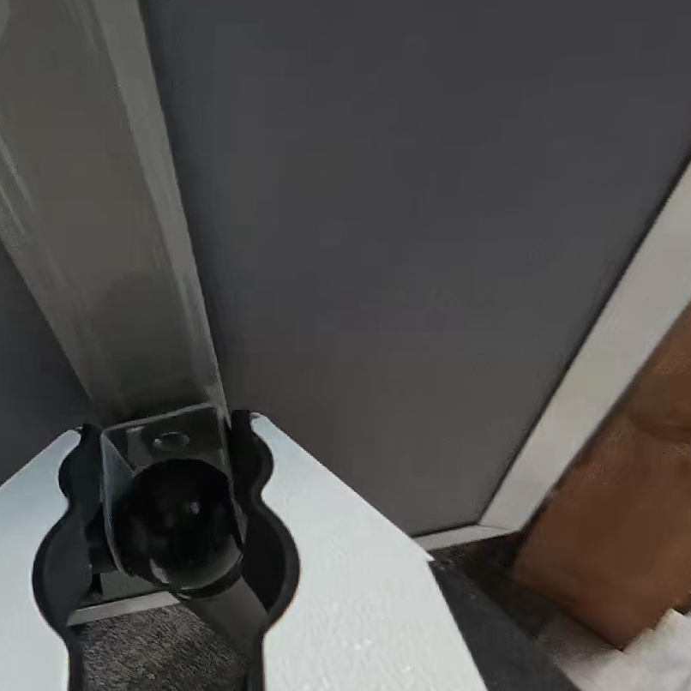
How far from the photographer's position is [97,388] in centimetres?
13.1

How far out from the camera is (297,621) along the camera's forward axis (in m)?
0.081

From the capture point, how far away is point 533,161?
0.435ft

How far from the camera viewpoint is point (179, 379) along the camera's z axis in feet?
0.441

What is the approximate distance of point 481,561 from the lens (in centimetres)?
112.1

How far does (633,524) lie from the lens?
880mm

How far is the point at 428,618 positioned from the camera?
8.5 cm

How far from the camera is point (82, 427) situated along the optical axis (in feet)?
0.394

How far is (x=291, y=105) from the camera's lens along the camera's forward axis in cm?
11.1

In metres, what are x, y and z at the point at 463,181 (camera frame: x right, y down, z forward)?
(0.016, -0.024, 0.132)
